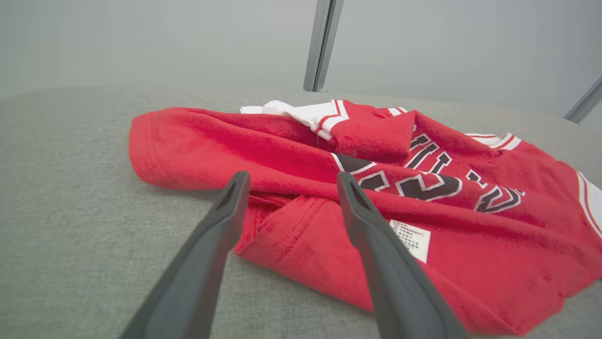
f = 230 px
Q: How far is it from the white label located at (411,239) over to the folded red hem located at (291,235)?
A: 8.1 cm.
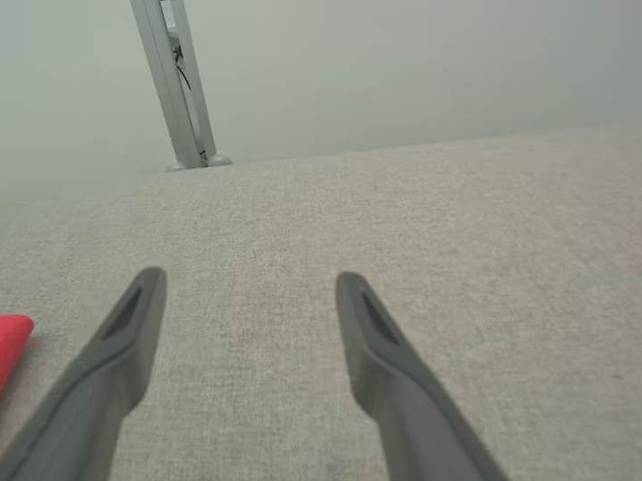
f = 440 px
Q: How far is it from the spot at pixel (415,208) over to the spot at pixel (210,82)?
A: 46.3 cm.
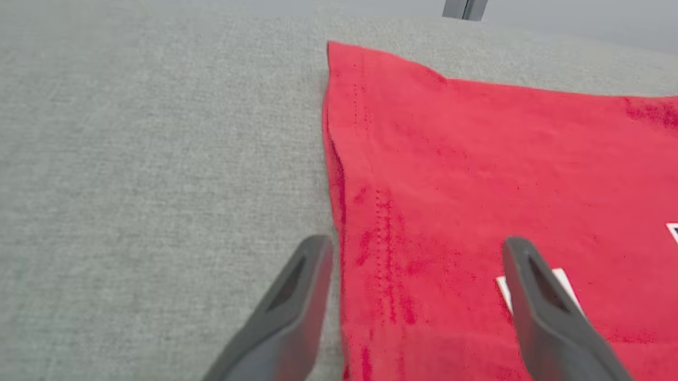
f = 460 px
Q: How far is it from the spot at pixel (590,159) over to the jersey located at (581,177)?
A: 1.8 cm.
